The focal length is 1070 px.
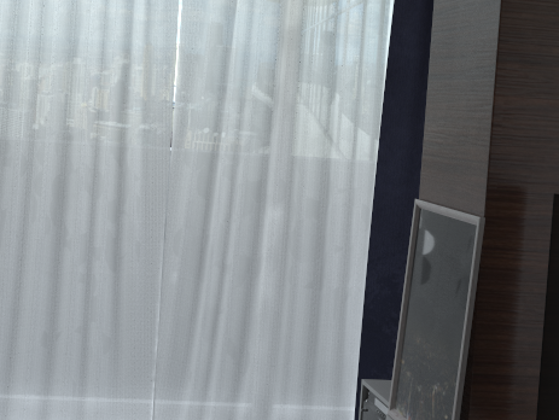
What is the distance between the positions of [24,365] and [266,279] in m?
1.09

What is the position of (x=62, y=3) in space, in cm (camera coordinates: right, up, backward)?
(-91, 87, -436)

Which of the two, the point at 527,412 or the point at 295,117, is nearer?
the point at 527,412

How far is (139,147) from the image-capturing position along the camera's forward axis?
4.48 m

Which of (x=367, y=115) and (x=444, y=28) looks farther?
(x=367, y=115)

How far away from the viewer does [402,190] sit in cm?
475

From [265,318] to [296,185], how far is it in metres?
0.59

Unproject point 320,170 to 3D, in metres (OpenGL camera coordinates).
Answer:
(0.17, 0.17, -4.63)

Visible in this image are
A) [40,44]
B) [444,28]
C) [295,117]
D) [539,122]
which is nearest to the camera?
[539,122]

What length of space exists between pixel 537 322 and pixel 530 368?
13 centimetres

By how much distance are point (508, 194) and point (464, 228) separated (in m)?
0.17

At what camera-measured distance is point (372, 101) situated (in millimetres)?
4701

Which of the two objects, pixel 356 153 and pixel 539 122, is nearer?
pixel 539 122

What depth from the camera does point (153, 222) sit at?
4527 mm

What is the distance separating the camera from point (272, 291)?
15.4 ft

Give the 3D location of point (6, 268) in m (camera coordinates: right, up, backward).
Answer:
(-1.14, -0.25, -4.43)

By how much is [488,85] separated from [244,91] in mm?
1674

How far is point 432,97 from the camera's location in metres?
3.44

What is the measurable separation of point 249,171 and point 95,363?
41.3 inches

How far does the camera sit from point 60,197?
4384 millimetres

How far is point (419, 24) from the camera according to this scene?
4.70 meters

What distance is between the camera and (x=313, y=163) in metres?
4.67

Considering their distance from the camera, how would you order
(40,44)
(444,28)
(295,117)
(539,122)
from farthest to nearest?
(295,117)
(40,44)
(444,28)
(539,122)
